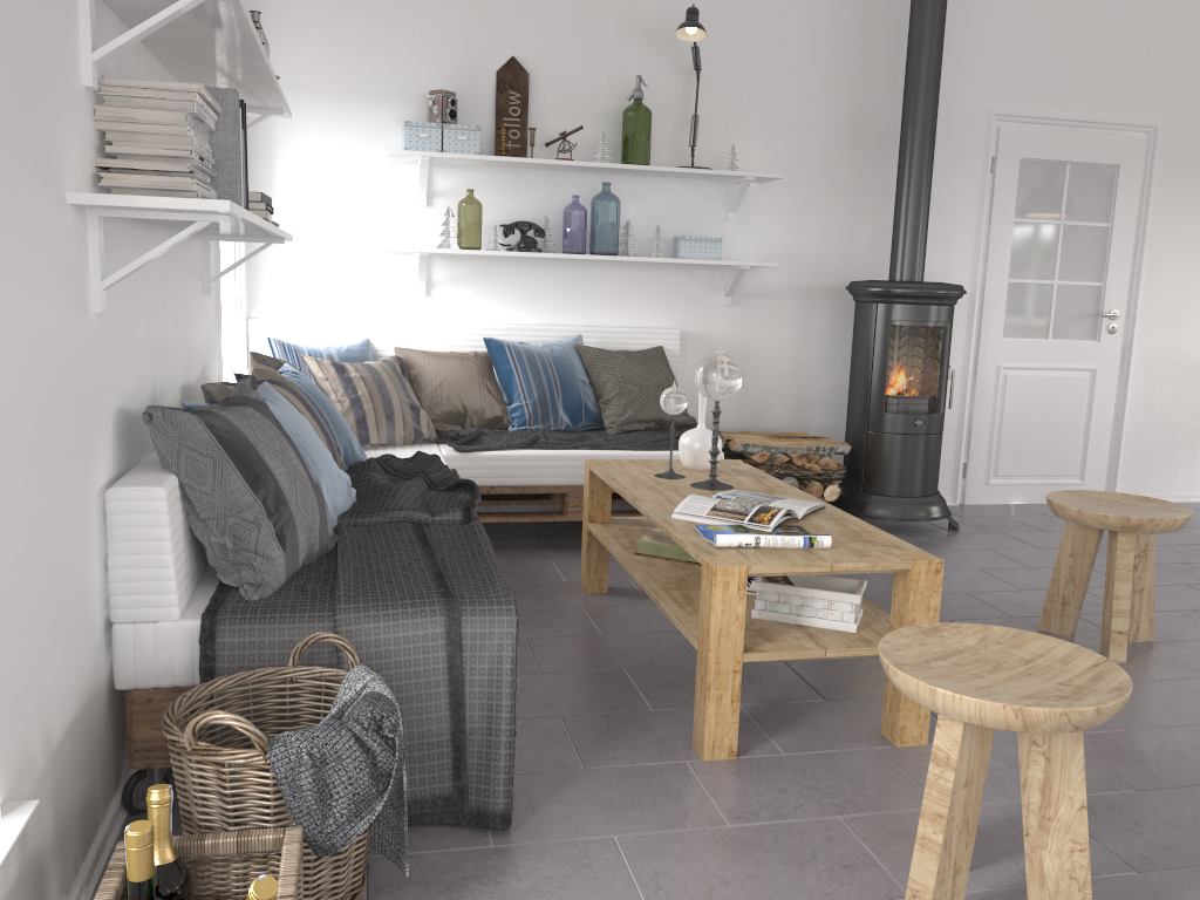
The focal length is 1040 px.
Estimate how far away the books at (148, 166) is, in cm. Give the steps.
Edge pixels: (95, 159), (215, 176)
Actual size ≈ 24.9 cm
Size in the image = √((215 - 95)² + (176 - 159)²) = 121 px
Depth = focal length × actual size / size in the image = 1040 × 24.9 / 121 = 214.0 cm
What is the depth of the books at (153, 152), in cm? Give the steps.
Edge pixels: (104, 145), (214, 161)
Actual size ≈ 22.8 cm
Size in the image = √((214 - 104)² + (161 - 145)²) = 111 px
Depth = focal length × actual size / size in the image = 1040 × 22.8 / 111 = 213.6 cm
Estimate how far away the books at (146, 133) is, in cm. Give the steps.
Edge pixels: (96, 128), (211, 138)
Actual size ≈ 23.7 cm
Size in the image = √((211 - 96)² + (138 - 128)²) = 115 px
Depth = focal length × actual size / size in the image = 1040 × 23.7 / 115 = 214.3 cm
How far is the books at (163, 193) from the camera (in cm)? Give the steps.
Edge pixels: (110, 190), (215, 195)
Actual size ≈ 22.0 cm
Size in the image = √((215 - 110)² + (195 - 190)²) = 105 px
Depth = focal length × actual size / size in the image = 1040 × 22.0 / 105 = 217.9 cm
